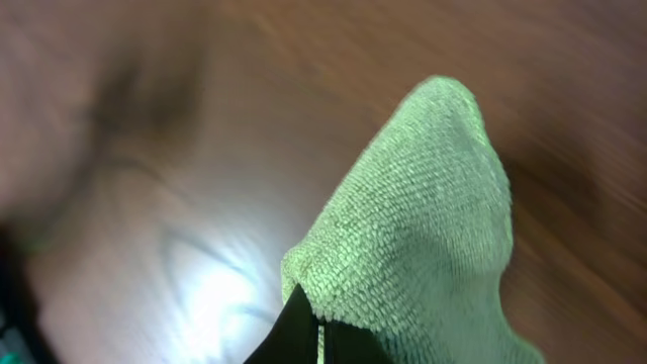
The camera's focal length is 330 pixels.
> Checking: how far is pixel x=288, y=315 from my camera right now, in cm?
6.7
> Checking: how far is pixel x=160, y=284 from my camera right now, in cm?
32.0
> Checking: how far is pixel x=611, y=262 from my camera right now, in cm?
24.8
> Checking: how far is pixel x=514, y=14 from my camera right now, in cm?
30.3
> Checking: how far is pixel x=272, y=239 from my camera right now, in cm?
30.7
